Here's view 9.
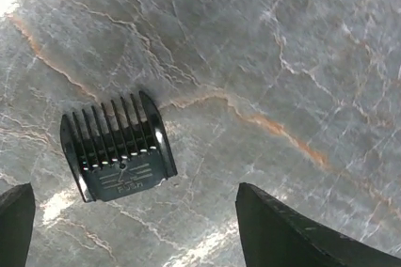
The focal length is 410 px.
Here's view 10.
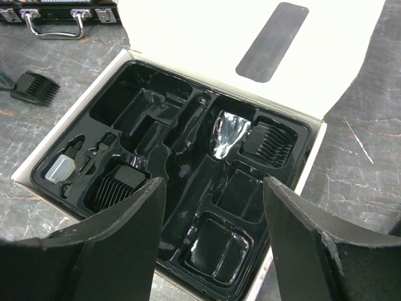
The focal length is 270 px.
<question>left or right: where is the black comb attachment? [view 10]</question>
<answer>Left</answer>
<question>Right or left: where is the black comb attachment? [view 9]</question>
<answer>Left</answer>
